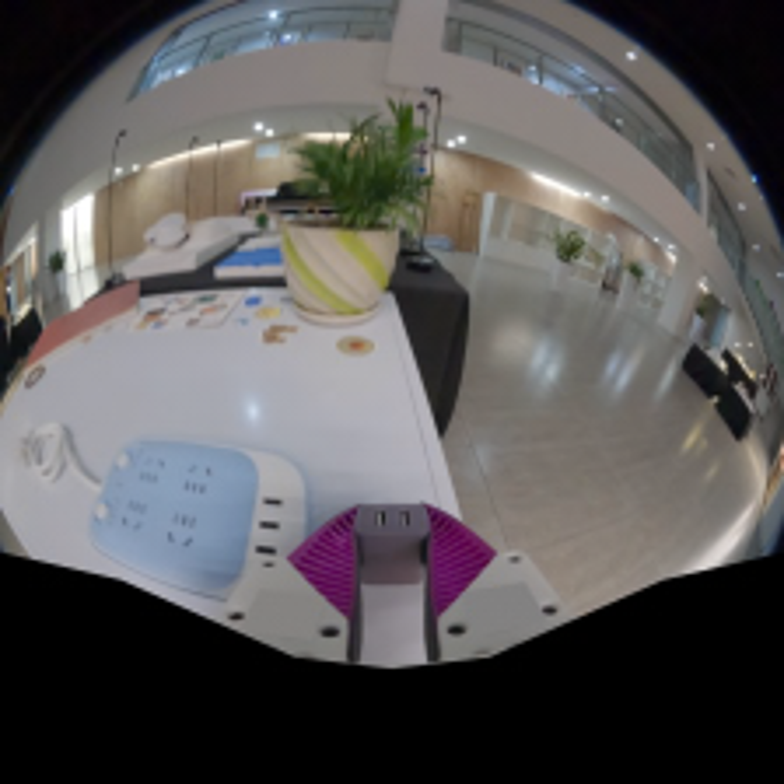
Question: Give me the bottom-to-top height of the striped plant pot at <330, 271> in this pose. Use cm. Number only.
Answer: 14.8

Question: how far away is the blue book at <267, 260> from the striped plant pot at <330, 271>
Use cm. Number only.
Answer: 46.1

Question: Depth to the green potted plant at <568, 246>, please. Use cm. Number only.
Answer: 377.8

